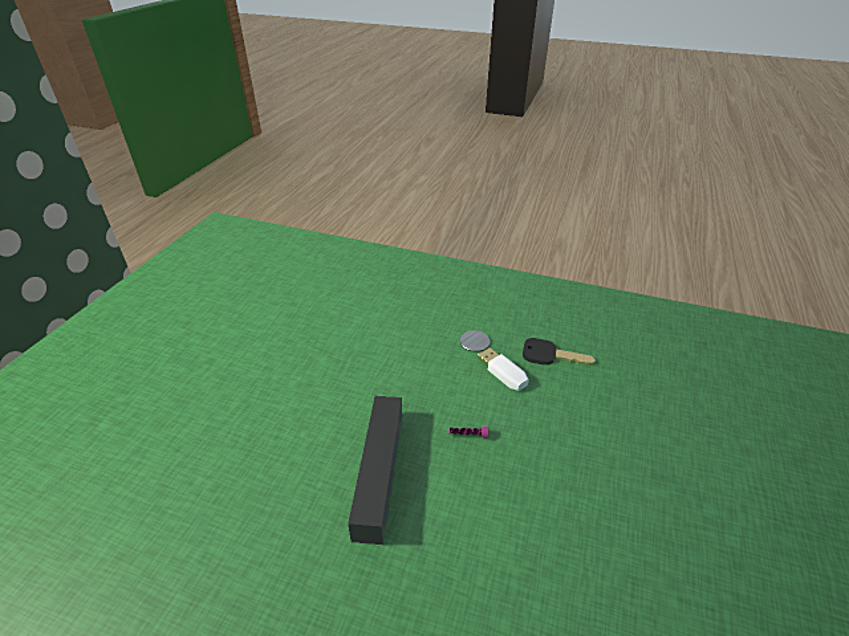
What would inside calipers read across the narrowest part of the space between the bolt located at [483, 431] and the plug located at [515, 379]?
1.6 in
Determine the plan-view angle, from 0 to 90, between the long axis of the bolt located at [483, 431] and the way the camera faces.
88 degrees
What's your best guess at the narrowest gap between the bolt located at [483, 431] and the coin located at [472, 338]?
2.9 in
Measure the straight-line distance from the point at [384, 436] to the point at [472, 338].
4.9 in
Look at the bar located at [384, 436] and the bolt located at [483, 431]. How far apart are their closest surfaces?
1.2 in
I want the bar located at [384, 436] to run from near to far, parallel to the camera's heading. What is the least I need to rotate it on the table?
5 degrees
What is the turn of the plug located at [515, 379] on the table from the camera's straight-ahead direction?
38 degrees
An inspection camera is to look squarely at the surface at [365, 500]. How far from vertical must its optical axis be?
0 degrees
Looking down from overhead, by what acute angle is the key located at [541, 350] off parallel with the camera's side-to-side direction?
16 degrees
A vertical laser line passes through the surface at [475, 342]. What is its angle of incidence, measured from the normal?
1 degree
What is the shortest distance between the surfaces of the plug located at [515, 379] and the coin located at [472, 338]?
0.2 in
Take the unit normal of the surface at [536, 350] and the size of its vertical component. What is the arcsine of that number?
88 degrees
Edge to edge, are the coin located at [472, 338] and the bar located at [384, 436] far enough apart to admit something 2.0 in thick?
yes
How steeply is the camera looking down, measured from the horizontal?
40 degrees
